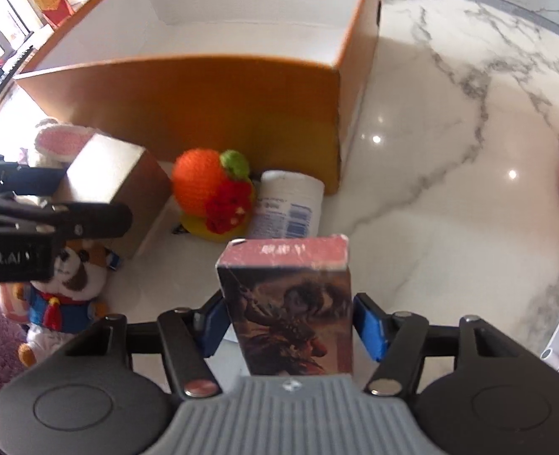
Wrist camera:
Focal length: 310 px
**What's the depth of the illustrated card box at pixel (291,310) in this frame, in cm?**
11.2 centimeters.

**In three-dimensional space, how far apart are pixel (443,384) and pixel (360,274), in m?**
0.145 meters.

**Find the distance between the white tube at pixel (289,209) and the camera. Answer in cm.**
19.5 centimeters.

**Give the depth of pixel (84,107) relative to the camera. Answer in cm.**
20.0 centimeters.

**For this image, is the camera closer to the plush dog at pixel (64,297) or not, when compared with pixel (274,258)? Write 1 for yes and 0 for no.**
0

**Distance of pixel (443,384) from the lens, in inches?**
2.1 inches.

